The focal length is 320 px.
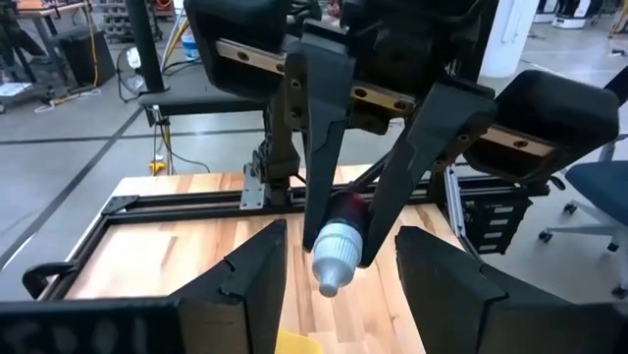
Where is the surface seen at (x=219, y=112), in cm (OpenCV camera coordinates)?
(-29.0, -20.0, 94.2)

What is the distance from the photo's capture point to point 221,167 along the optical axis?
2457 millimetres

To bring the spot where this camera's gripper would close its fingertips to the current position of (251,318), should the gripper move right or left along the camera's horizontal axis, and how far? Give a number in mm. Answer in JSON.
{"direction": "left", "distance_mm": 23}

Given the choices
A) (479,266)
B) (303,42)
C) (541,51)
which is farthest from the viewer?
(541,51)

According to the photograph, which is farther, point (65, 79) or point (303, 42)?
point (65, 79)

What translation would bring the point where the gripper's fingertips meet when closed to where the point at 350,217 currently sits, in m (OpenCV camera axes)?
(0.003, -0.005, 0.012)

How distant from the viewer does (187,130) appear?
2992 millimetres

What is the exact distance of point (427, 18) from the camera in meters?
0.14

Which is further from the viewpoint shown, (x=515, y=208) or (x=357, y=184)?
(x=515, y=208)

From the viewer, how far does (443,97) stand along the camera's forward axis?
12.6 cm

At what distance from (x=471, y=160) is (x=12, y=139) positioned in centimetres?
394.9

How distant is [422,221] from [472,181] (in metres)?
0.20

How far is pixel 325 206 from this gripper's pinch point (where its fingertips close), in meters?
0.02

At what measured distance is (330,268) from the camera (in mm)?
104

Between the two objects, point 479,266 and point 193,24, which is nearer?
point 479,266

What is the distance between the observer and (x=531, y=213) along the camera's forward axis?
6.491 feet

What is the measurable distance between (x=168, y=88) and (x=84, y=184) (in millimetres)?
1866

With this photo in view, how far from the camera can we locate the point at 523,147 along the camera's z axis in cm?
15.3

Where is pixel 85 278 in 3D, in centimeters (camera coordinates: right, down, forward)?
(-41.3, 17.6, 56.2)

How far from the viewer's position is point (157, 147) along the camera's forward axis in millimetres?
2739

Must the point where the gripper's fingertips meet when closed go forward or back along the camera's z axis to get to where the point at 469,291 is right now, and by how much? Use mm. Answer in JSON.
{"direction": "back", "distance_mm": 44}

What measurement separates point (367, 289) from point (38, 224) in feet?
7.60

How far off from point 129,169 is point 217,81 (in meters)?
2.69

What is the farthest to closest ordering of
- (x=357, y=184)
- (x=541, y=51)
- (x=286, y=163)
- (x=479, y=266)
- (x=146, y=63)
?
(x=541, y=51) → (x=146, y=63) → (x=357, y=184) → (x=286, y=163) → (x=479, y=266)

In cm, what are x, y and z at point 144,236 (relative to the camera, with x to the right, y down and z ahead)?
(-35.4, 11.6, 64.9)

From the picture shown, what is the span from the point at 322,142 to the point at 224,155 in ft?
8.55

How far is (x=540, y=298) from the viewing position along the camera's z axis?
0.198 ft
